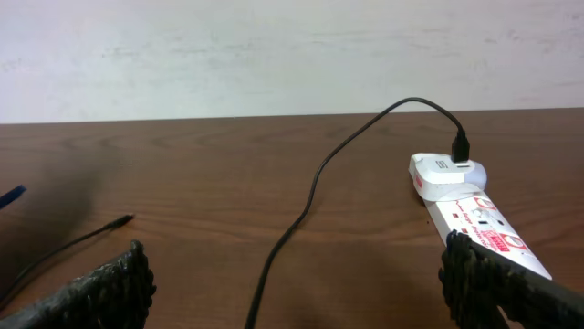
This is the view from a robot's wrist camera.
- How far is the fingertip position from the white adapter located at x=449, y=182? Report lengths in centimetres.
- 27.3 centimeters
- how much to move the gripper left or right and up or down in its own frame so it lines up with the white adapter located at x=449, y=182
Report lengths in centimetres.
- right by 16.7 centimeters, down by 7.6 centimeters
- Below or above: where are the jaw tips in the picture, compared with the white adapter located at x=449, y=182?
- below
